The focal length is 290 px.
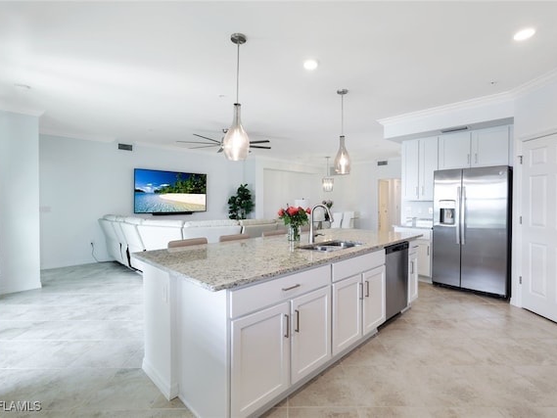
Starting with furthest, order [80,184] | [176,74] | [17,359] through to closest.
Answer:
[80,184]
[176,74]
[17,359]

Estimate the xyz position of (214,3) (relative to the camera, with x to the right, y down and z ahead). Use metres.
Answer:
(-0.43, -1.40, 1.97)

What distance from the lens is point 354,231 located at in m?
3.71

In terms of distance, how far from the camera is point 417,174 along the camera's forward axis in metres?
4.76

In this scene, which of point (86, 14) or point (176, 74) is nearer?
point (86, 14)

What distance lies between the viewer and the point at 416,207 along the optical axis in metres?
5.28

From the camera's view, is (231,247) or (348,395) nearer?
(348,395)

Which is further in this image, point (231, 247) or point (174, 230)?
point (174, 230)

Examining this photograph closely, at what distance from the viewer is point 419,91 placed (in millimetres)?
3455

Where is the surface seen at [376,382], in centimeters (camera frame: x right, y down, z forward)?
(70, 124, 205)

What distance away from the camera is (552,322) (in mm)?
2971

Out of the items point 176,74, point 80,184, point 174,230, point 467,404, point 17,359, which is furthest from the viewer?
point 80,184

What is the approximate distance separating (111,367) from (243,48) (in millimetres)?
2823

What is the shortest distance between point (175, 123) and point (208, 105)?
1.25 metres

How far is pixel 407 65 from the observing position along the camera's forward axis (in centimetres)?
278

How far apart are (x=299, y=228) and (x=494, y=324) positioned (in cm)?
231

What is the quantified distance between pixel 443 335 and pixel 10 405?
3404mm

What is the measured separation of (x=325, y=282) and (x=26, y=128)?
4.79 m

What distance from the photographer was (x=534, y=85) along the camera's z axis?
3149mm

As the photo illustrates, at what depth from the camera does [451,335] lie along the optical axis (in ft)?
8.96

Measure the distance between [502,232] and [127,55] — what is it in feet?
15.3

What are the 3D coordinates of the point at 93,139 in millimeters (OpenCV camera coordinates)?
(-3786, -1427, 6022)

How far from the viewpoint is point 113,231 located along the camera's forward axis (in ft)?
17.8
